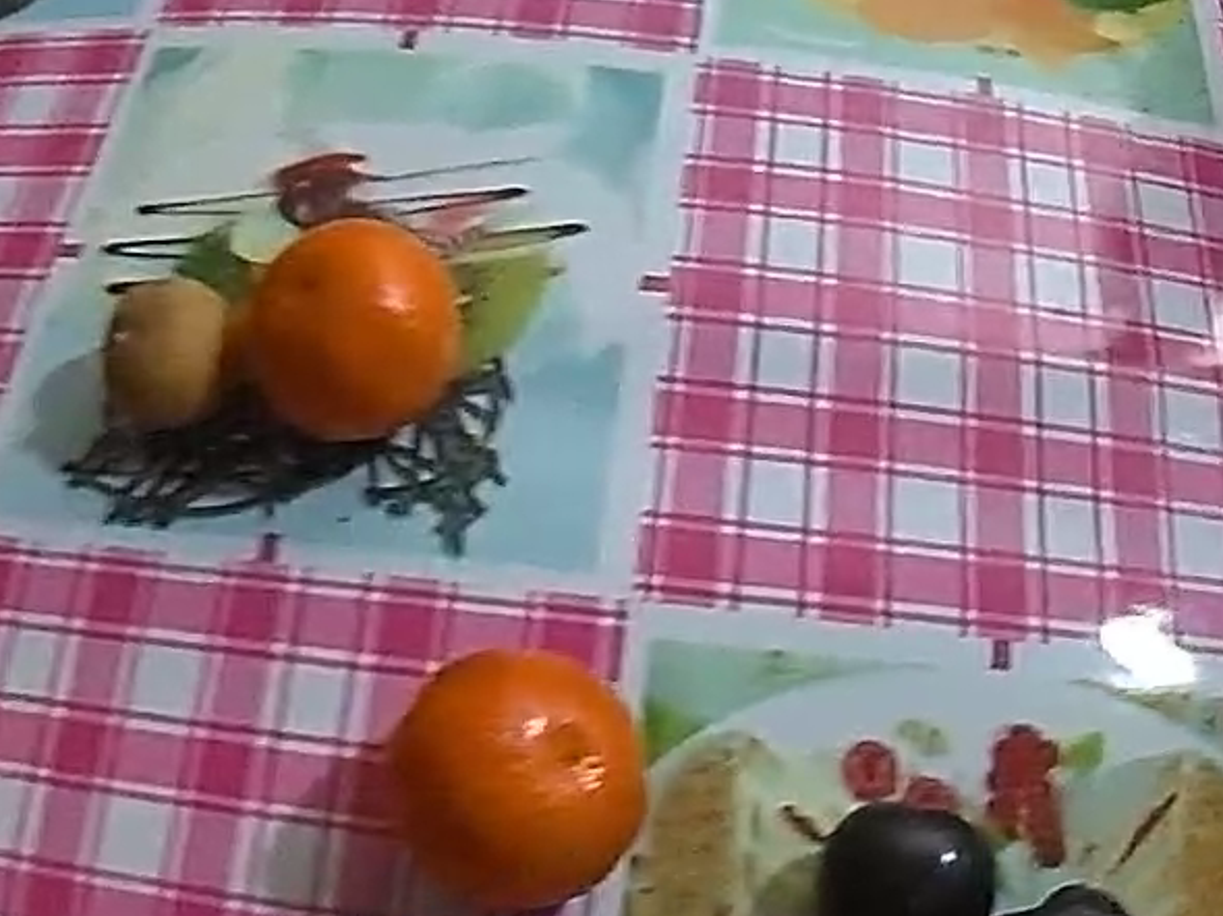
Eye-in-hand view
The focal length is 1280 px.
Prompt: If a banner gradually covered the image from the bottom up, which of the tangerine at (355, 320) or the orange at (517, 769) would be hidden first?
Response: the orange

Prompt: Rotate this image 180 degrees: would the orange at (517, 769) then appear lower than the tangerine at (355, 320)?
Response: no

